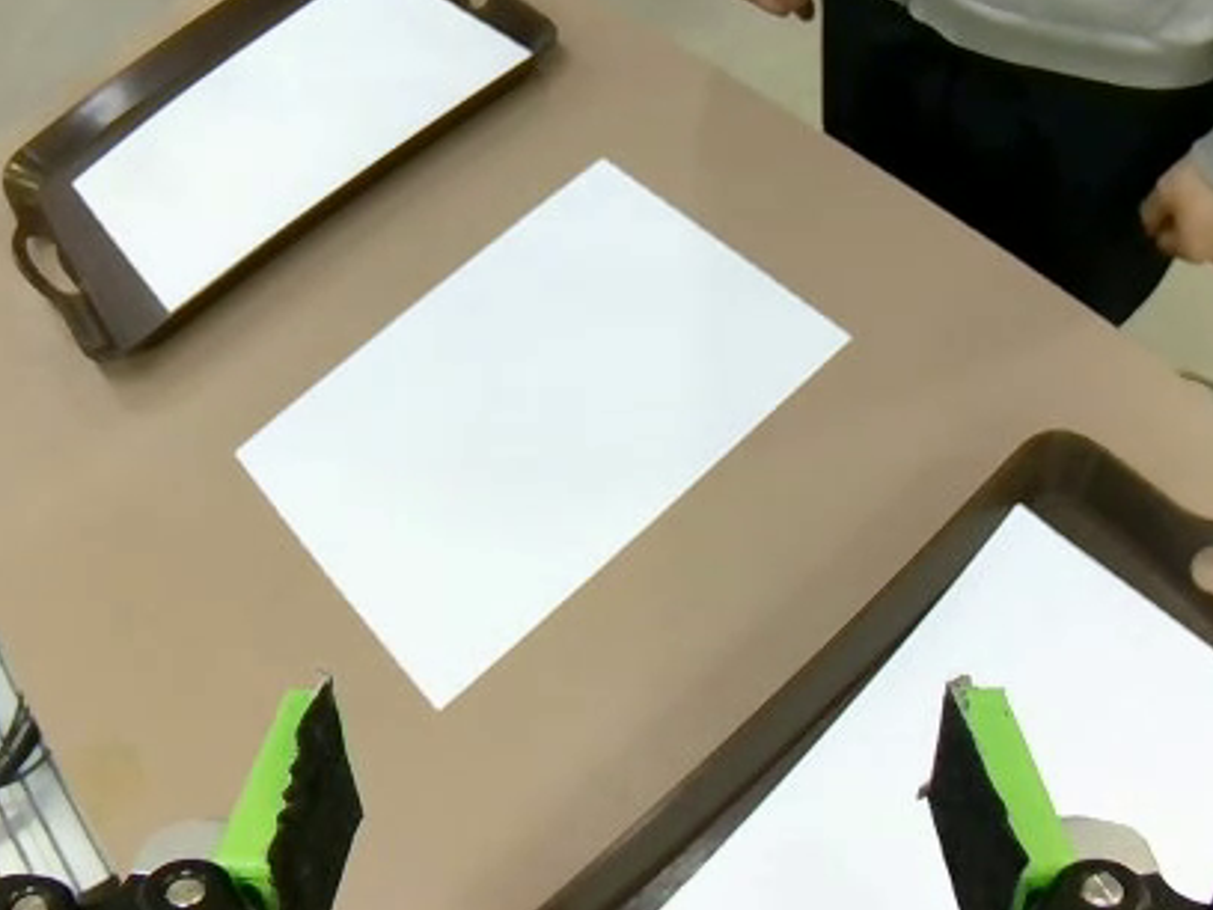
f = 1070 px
Input: What would a ruler say the sheet at [477, 459] is, lengthwise? (in mm) No need to be exact.
Output: 292 millimeters.
Input: Give me the range from the camera to the sheet at [477, 459]. (in mm) No need to be exact.
Output: 576 millimeters.
